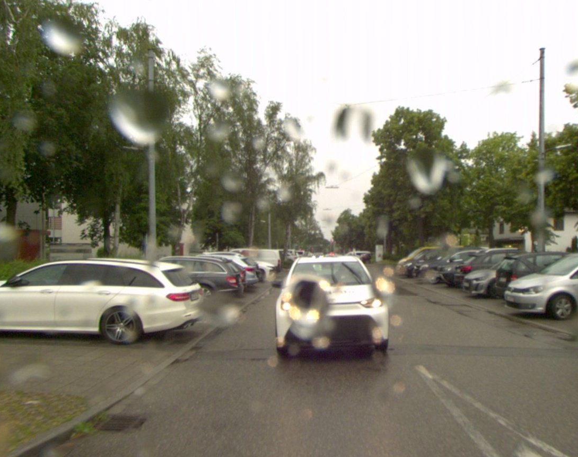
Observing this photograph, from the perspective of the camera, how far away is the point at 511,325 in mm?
11012

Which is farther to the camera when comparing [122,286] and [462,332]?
[462,332]

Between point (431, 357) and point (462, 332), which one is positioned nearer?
point (431, 357)

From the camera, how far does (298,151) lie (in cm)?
5414

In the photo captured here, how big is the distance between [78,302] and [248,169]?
1384 inches

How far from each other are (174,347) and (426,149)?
1196 inches

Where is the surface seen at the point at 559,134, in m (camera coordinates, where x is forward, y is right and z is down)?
(24.51, 14.10, -4.86)

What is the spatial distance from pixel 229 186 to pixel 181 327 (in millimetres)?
31934

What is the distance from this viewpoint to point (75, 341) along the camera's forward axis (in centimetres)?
856

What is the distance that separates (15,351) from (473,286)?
13450 mm

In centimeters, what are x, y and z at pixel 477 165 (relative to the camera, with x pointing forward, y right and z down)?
(4252, 1699, -556)

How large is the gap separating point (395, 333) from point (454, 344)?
4.59ft

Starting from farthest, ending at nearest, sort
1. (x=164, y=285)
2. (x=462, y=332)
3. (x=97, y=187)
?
(x=97, y=187)
(x=462, y=332)
(x=164, y=285)

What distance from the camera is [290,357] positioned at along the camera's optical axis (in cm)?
678

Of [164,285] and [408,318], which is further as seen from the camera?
[408,318]

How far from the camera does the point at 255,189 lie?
4360 centimetres

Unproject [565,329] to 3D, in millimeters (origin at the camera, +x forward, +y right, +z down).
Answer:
(10217, 6164, 2253)

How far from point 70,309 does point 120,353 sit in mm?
1148

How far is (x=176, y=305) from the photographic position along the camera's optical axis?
8.56m

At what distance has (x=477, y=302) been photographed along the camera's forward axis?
51.1 ft

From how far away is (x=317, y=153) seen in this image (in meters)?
52.1

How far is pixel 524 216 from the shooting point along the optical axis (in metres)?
38.4

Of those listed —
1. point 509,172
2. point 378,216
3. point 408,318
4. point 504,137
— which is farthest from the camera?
point 378,216
